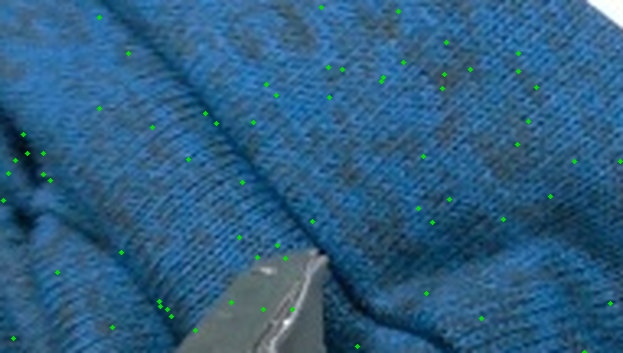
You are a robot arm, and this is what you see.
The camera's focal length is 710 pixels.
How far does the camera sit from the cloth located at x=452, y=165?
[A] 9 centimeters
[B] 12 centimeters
B
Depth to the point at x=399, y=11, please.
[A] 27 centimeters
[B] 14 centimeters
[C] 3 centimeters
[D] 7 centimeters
B
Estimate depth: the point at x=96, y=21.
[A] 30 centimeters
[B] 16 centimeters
B
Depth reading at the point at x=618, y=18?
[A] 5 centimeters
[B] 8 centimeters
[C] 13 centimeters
C
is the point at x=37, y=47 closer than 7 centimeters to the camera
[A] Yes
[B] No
B
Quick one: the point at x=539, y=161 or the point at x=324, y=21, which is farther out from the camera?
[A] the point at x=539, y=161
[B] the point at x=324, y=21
B
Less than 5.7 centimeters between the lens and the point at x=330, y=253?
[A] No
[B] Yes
A
